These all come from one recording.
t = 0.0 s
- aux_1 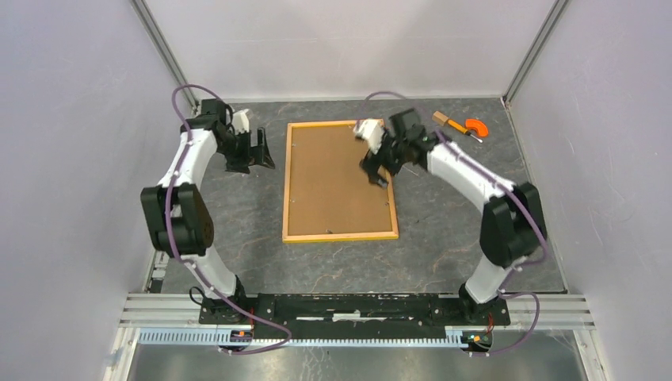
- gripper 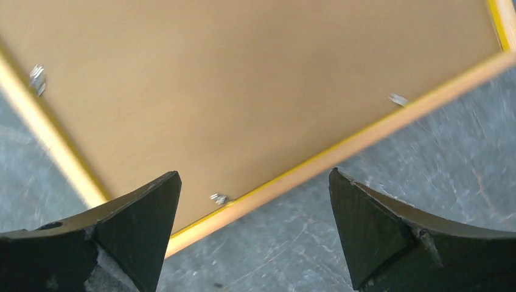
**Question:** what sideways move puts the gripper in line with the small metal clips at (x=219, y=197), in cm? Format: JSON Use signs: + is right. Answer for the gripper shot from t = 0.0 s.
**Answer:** {"right_cm": -3.6}

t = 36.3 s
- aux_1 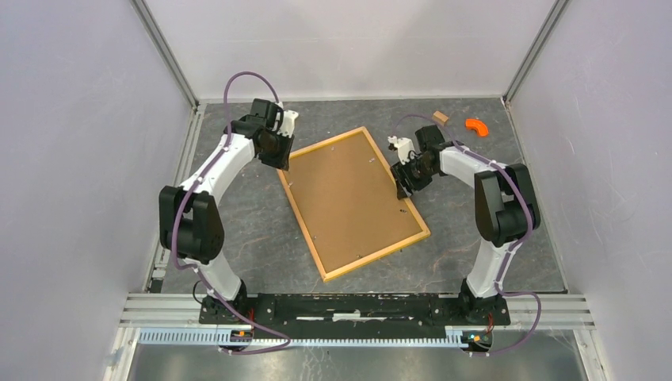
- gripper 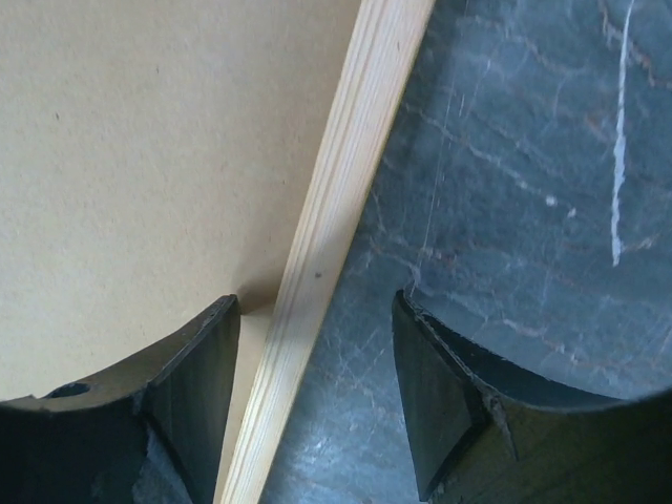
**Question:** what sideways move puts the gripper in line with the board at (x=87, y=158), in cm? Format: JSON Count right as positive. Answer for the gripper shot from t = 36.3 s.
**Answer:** {"right_cm": -7.4}

